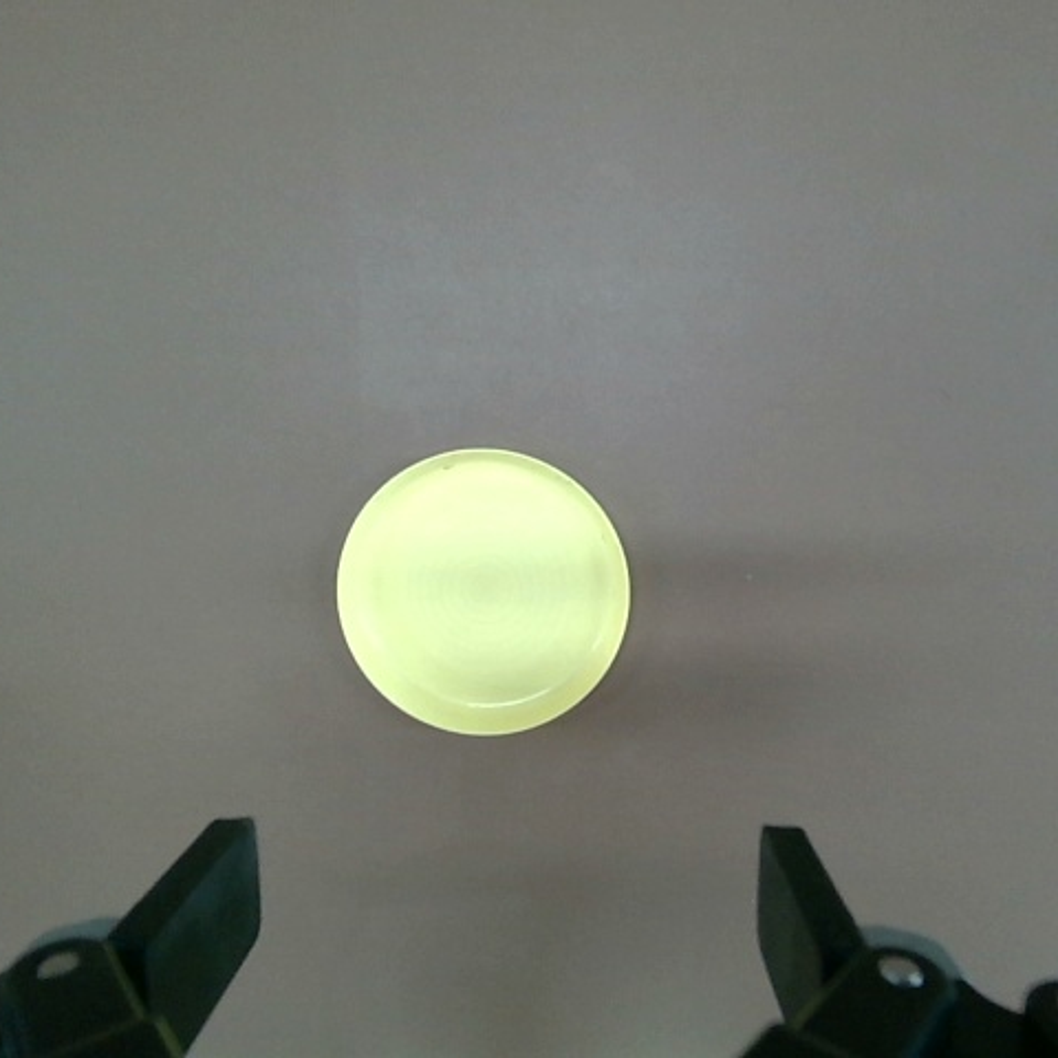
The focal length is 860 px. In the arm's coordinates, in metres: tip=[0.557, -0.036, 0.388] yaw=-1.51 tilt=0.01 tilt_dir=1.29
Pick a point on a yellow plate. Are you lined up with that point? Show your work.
Yellow plate: at (483, 594)
Where the gripper would land: (557, 557)
Gap right in the picture: about -0.049 m
Gap up in the picture: about -0.024 m
Picture right, in the arm's axes = (cos(yaw), sin(yaw)) = (cos(-1.51), sin(-1.51)) = (0.061, -0.998)
Picture up, in the arm's axes = (-sin(yaw), cos(yaw)) = (0.998, 0.061)
Move = gap right * picture right + gap up * picture up = -0.049 * (0.061, -0.998) + (-0.024) * (0.998, 0.061) = (-0.027, 0.047) m
Target = tip + move = (0.557, -0.036) + (-0.027, 0.047) = (0.530, 0.011) m
Length of the move = sqrt((-0.027)^2 + 0.047^2) = 0.054 m
Lined up (within 0.02 m)? 0.054 >= 0.02, so no
